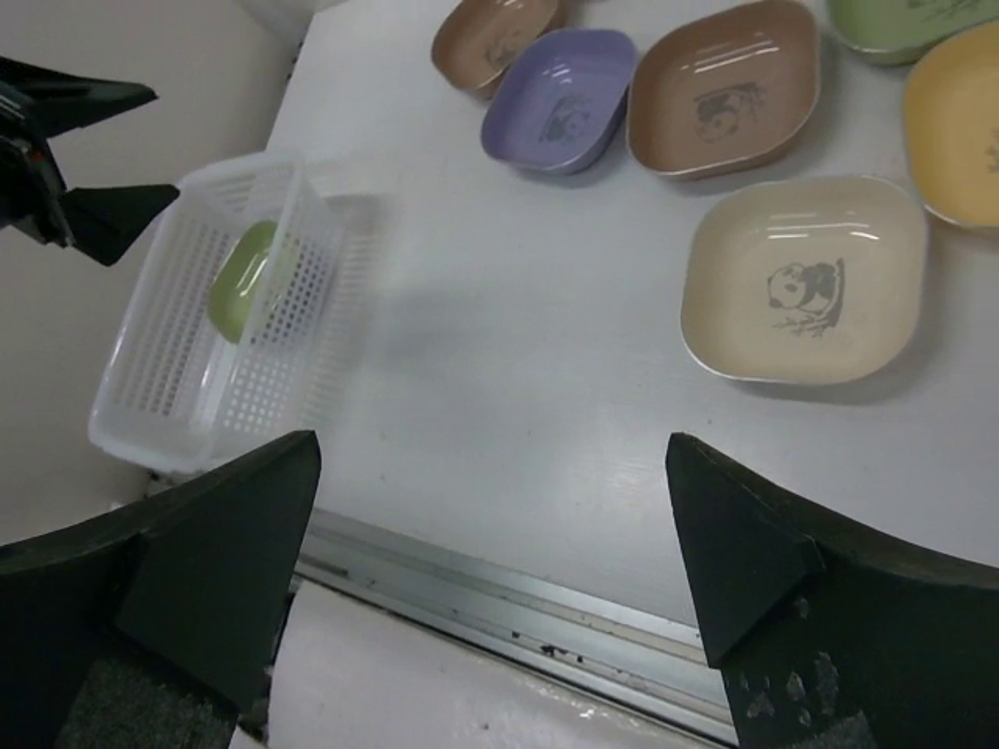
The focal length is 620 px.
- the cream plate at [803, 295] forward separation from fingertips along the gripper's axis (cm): 22.9
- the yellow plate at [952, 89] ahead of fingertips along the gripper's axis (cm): 31.3
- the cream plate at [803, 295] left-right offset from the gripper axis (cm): right 20.3
